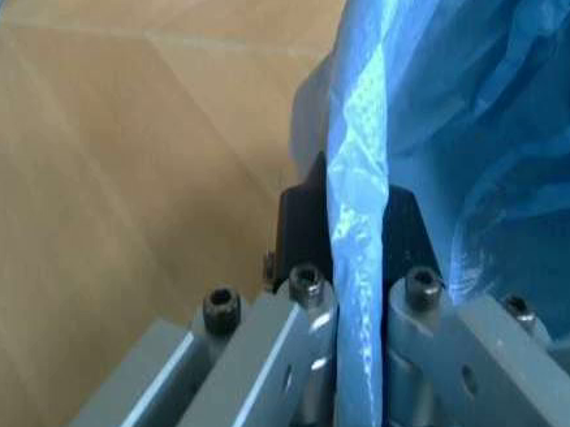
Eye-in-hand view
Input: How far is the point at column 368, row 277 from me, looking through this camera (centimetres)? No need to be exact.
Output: ~10 centimetres
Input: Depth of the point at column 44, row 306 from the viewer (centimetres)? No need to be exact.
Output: ~44 centimetres
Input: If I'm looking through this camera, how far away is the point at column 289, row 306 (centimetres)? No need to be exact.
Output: ~9 centimetres
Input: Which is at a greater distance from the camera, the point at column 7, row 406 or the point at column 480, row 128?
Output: the point at column 7, row 406
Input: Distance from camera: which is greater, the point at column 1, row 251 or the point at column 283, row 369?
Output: the point at column 1, row 251
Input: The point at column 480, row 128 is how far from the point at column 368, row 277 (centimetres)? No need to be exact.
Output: ~16 centimetres
